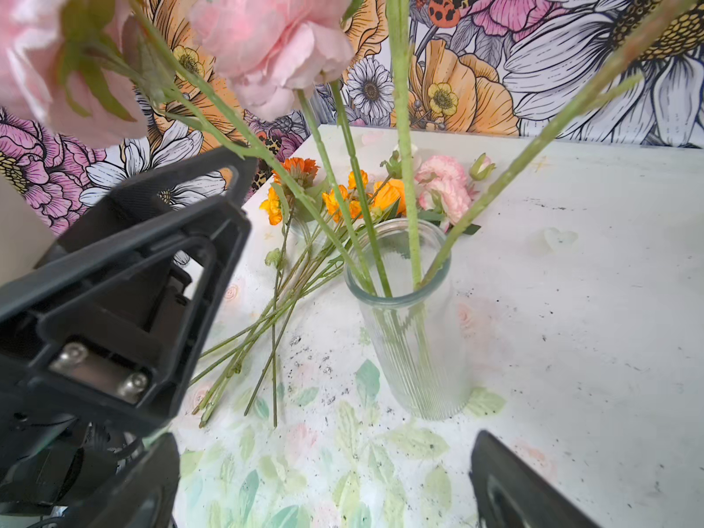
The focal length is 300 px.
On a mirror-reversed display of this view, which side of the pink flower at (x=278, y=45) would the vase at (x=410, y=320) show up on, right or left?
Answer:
Left
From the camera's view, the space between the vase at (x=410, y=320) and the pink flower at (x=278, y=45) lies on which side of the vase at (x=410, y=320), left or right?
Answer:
Left
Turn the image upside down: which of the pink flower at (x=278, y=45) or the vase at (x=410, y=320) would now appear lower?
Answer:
The pink flower
